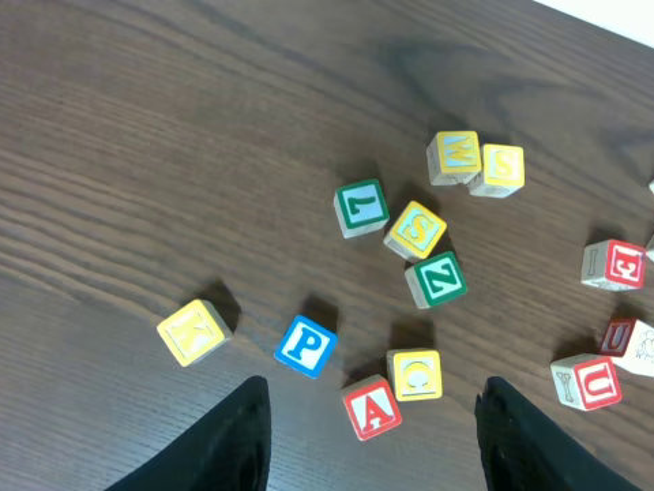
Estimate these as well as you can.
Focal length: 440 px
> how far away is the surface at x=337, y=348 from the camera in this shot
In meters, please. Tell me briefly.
I'd say 0.308 m.
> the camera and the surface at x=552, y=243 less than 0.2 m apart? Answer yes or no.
No.
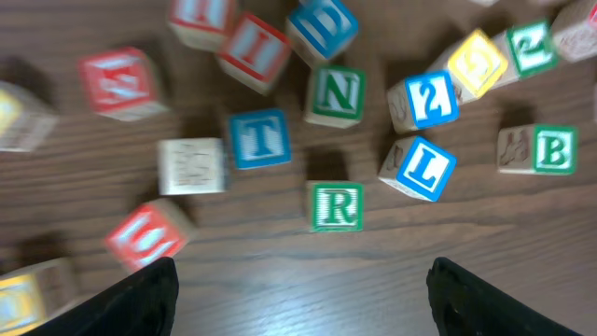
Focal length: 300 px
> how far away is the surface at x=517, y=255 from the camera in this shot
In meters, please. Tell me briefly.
I'd say 0.221 m.
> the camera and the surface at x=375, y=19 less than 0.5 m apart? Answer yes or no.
Yes.
